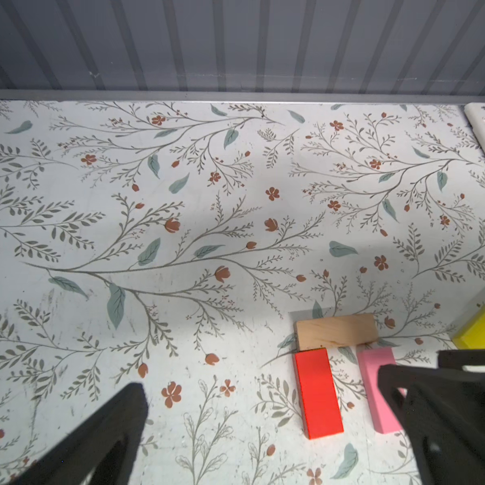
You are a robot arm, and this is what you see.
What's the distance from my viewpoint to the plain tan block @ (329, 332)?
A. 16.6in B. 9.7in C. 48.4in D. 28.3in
B
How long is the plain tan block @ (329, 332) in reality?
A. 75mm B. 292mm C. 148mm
A
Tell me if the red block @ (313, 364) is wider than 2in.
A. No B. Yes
A
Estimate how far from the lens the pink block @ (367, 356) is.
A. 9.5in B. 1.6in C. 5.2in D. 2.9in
A
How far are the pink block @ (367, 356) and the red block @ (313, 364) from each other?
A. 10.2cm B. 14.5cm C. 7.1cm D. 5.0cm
D
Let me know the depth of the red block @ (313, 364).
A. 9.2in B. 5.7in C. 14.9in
A
